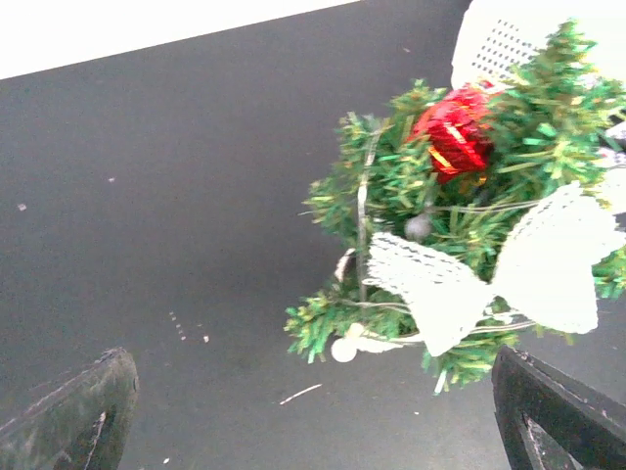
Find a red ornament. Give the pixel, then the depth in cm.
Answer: (452,132), 19 cm
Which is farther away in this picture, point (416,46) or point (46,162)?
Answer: Point (416,46), it's more distant.
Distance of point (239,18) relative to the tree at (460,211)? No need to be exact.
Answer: About 52 cm, straight-line.
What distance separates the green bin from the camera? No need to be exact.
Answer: I can't tell, because I don't see any green bin.
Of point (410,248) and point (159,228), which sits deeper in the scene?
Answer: Point (159,228), it's more distant.
